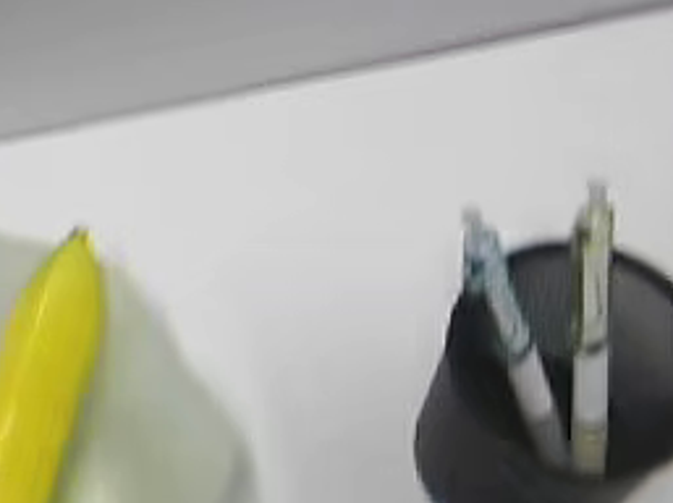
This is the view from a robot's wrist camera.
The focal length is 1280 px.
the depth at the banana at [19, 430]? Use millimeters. Estimated at 421 millimeters.
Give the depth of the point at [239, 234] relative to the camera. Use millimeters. 522 millimeters from the camera.
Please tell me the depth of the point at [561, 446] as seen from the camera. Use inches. The depth is 16.8 inches.
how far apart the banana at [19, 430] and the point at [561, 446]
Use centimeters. I'd say 17.8 centimeters.
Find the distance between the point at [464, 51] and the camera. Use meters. Its depth is about 0.571 meters.
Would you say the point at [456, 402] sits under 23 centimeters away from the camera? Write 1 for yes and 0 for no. 0
